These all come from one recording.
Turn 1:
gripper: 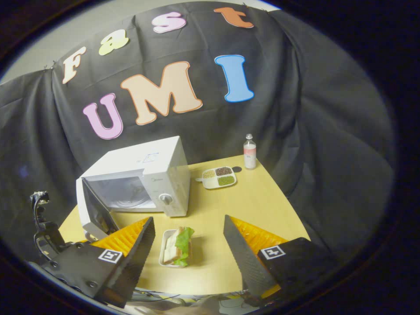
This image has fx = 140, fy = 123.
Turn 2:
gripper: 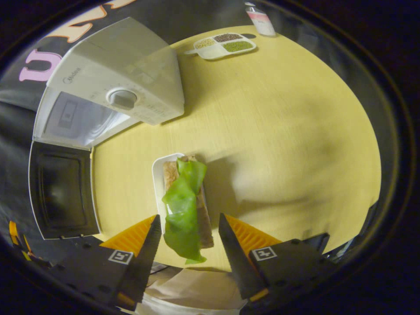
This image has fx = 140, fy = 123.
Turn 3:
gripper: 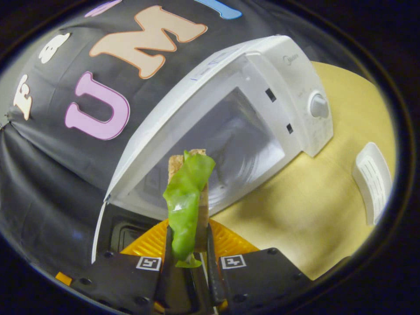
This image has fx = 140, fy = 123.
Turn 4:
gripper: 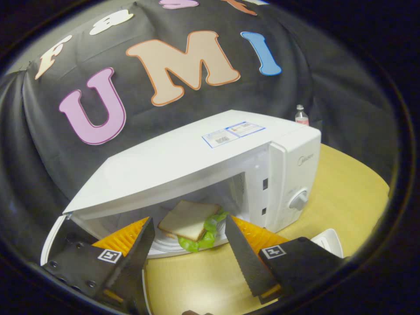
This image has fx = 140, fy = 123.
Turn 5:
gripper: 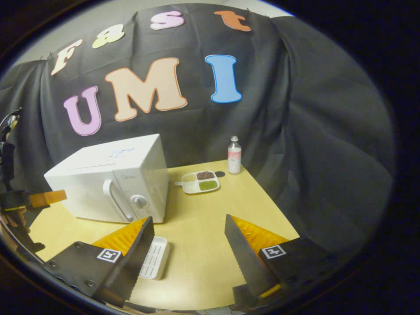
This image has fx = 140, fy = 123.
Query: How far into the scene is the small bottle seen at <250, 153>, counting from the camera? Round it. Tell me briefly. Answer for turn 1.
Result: Roughly 0.63 meters.
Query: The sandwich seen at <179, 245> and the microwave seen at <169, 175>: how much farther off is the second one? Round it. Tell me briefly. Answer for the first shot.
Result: 0.11 meters behind.
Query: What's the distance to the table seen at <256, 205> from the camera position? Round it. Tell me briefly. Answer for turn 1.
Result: The table seen at <256, 205> sits about 0.47 meters away.
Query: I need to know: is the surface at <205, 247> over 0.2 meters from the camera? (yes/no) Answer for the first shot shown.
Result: Yes
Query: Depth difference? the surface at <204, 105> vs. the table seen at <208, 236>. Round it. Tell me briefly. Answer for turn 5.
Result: Estimated 0.28 meters.
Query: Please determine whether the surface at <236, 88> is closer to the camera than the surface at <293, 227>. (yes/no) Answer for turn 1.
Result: No
